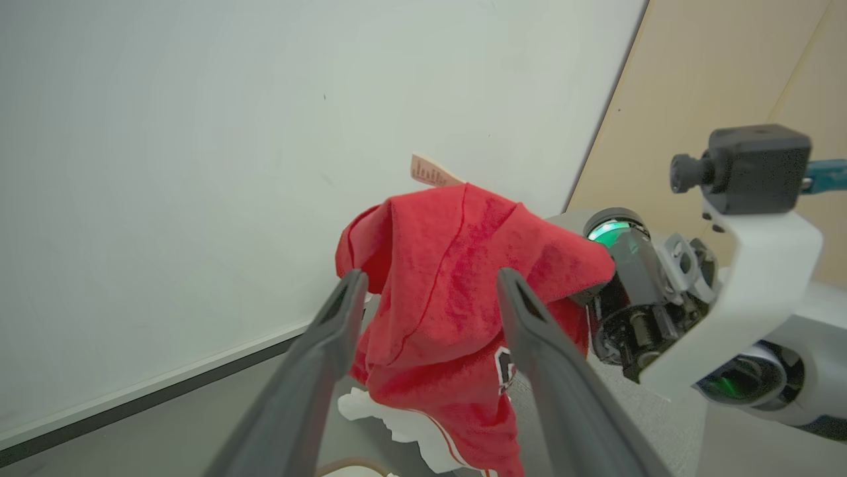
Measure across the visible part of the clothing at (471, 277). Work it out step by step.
True span ≈ 13.7 cm
Endpoints: (404, 409), (510, 201)
Span in pixels = sqrt((510 - 404)^2 + (409 - 201)^2) = 233 px
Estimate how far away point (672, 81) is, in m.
1.102
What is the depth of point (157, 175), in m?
0.481
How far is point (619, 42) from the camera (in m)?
1.373
